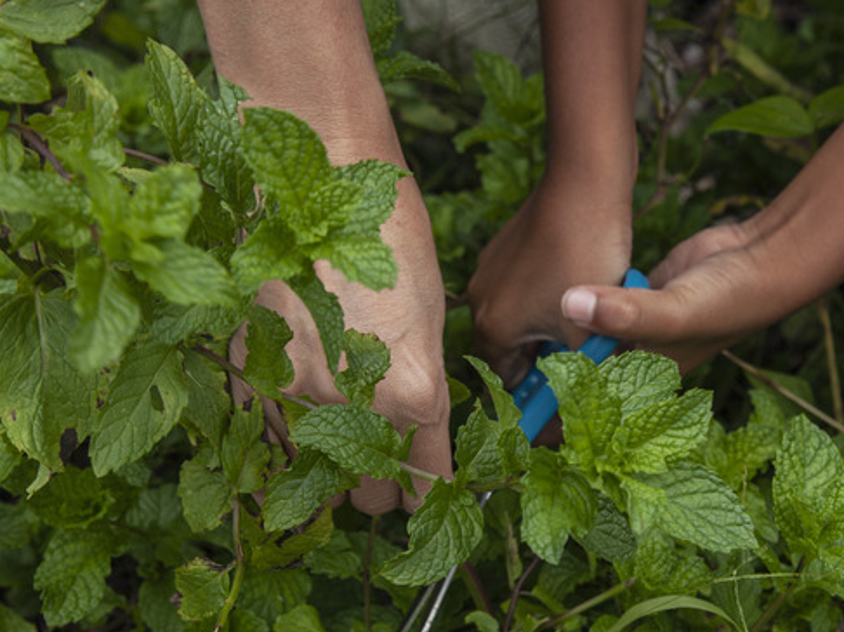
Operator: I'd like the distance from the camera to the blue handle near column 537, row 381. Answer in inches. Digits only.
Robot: 23.5
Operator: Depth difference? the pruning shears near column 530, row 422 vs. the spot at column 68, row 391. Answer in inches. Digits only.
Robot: 5.6
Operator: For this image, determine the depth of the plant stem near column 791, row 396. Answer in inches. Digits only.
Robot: 24.9
